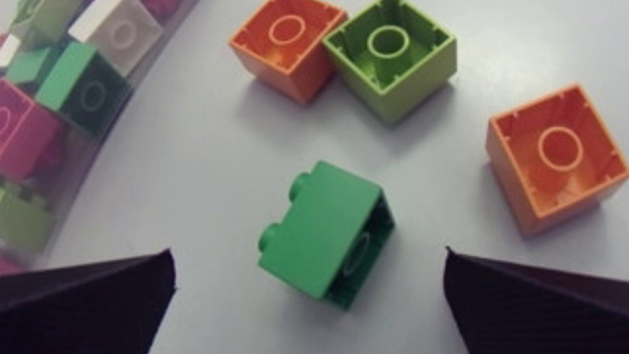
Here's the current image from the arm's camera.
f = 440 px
Query: what is distance of the orange brick seen at (286, 38) to the camera
A rough figure will do. Say it as you would aloud.
Result: sixteen centimetres
Query: Tell me if the light green brick seen at (389, 53) is beyond 22 centimetres from the camera.
Result: nope
Query: From where the camera stands, is pixel (225, 268) or the dark green brick seen at (327, 229) closer?
Result: the dark green brick seen at (327, 229)
Query: please estimate depth for pixel (516, 212)
A rough figure will do. Say it as you would aloud.
Result: twelve centimetres
Query: How far from the camera would you say pixel (260, 20) is? A rough figure will do. Say it as you would aloud.
Result: sixteen centimetres
Query: What is the distance between the orange brick seen at (286, 38) and the light green brick seen at (389, 53), measured point to point? A rough figure will do. Say it as you would aloud.
Result: four centimetres
